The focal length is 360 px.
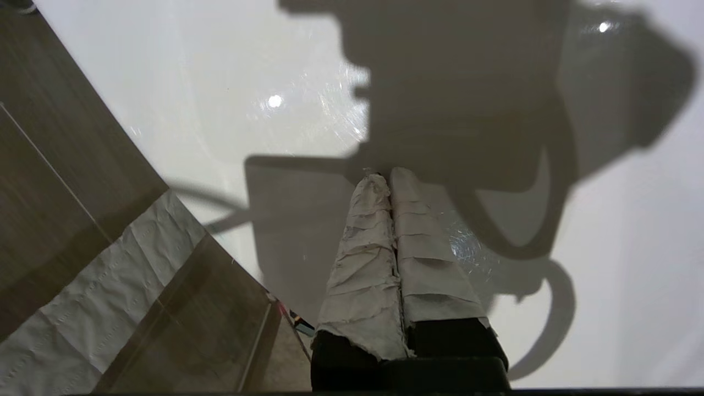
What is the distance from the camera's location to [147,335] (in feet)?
1.738

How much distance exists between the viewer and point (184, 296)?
0.623m

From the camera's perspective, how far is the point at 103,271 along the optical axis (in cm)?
36.9

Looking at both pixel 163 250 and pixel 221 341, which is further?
pixel 221 341

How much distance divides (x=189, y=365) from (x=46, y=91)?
46.3cm

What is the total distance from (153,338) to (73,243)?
0.183m

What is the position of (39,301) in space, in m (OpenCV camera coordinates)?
(-0.357, 0.115, 0.406)

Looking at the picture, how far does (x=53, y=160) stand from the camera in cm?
45.2

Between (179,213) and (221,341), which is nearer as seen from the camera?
(179,213)

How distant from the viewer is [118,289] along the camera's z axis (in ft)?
1.264

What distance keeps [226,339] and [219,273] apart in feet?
0.439

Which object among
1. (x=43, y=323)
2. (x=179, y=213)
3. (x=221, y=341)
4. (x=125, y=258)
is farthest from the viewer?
(x=221, y=341)

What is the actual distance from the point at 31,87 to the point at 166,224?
0.767ft

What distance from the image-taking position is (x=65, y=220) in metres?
0.453

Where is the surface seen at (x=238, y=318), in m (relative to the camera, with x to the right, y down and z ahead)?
(-0.244, 0.257, 0.777)

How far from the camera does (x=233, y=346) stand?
74.0 centimetres

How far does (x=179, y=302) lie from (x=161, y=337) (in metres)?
0.065

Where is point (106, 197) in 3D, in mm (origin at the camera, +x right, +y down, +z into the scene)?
(-357, -6, 518)

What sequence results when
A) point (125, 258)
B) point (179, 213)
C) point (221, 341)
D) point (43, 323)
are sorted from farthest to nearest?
1. point (221, 341)
2. point (179, 213)
3. point (125, 258)
4. point (43, 323)

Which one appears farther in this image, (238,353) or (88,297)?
(238,353)

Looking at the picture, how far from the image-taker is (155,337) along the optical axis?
0.543 metres

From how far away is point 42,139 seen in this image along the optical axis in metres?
0.443

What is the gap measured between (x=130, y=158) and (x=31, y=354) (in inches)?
13.80
